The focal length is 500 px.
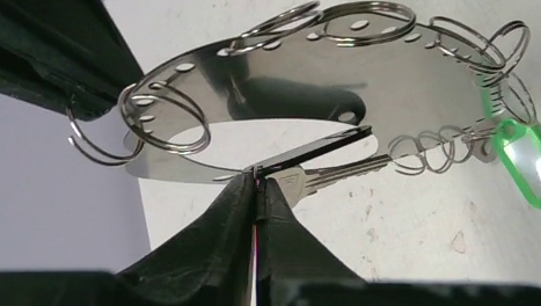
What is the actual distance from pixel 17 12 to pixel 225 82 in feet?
0.159

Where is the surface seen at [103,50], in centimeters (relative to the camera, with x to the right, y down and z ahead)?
(-4.0, -2.5, 12.0)

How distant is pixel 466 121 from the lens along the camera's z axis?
0.581 feet

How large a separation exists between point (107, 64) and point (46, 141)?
0.759 meters

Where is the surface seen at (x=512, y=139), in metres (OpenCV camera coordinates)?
(0.122, -0.007, 0.251)

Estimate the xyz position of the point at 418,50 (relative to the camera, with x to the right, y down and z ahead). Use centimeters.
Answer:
(4.0, -2.8, 13.4)

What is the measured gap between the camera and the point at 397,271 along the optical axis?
0.334 meters

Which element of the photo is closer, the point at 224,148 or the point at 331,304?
the point at 331,304

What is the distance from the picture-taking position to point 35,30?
0.104 metres

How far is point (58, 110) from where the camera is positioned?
0.125 m

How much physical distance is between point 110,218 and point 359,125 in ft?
2.356

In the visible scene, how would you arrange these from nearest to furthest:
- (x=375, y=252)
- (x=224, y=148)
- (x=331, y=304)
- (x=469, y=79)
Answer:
(x=331, y=304) < (x=469, y=79) < (x=375, y=252) < (x=224, y=148)

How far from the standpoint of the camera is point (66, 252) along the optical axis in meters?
0.754

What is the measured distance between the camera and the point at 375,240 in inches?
13.74

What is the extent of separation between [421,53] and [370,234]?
0.237 m

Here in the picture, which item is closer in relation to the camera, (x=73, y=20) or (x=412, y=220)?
(x=73, y=20)

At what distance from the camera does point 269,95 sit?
0.441ft

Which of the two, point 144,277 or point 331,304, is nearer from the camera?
point 331,304

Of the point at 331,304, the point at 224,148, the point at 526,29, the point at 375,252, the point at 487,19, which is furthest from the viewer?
the point at 224,148

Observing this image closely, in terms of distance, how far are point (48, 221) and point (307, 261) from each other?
75.9 centimetres

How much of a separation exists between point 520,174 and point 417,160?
0.224 ft

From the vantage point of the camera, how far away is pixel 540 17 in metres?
0.238

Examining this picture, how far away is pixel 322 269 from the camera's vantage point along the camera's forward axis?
0.261ft
